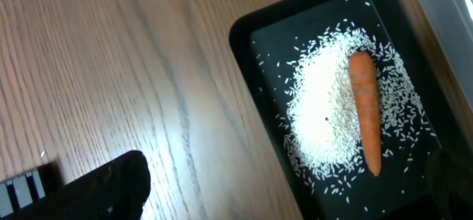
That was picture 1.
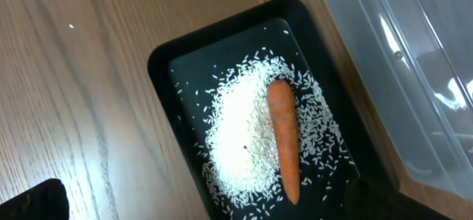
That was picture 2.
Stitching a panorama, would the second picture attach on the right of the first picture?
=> Yes.
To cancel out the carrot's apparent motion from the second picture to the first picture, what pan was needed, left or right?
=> Right.
